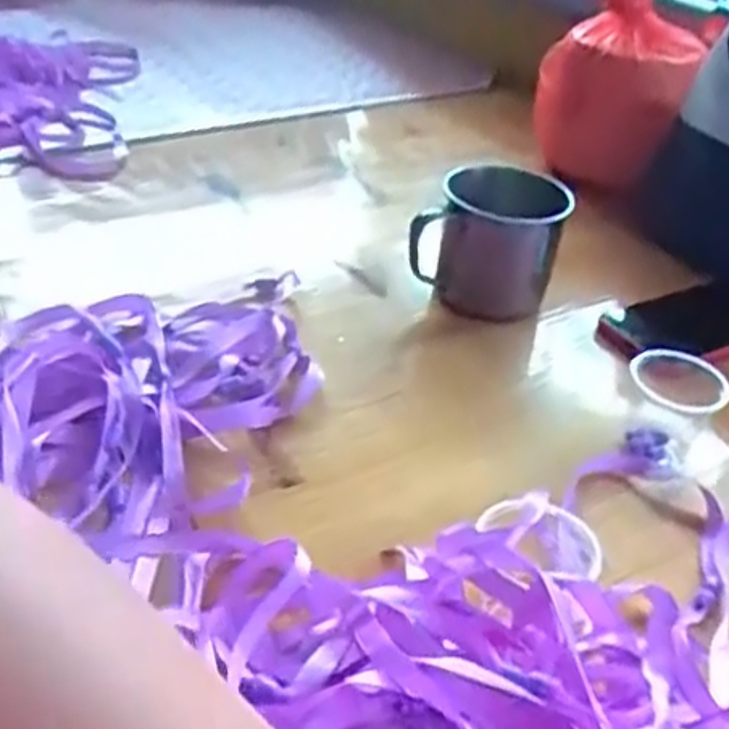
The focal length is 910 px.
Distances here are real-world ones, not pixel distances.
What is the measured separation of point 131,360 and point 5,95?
1.499 ft

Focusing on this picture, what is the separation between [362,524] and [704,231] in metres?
0.402

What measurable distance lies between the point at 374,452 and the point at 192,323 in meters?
0.150

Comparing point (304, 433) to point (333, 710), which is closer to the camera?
point (333, 710)

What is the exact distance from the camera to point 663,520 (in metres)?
0.476

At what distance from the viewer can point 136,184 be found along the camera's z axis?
0.732 metres

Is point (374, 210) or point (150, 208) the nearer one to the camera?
point (150, 208)

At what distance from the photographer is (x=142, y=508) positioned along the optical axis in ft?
1.403

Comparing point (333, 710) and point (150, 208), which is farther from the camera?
point (150, 208)

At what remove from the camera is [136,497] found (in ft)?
1.424

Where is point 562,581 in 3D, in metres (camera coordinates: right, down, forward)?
(0.077, 0.084, 0.354)

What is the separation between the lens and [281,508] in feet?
1.464

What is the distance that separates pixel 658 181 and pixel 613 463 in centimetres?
30.6

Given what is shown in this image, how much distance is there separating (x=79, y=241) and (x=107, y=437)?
0.313 metres

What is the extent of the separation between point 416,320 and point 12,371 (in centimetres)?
26.0

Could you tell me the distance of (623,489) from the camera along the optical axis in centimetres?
48.4

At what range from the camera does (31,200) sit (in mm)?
702

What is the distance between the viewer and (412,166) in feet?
2.719

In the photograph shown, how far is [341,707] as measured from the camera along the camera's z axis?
12.25 inches

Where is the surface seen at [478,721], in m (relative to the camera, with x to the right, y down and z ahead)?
(0.039, 0.124, 0.314)

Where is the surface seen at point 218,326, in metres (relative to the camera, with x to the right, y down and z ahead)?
(-0.088, -0.023, 0.544)

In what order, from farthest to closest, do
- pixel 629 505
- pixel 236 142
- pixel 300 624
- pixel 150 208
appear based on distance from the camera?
pixel 236 142 → pixel 150 208 → pixel 629 505 → pixel 300 624

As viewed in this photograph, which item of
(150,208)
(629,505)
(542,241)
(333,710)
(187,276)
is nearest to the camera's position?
(333,710)
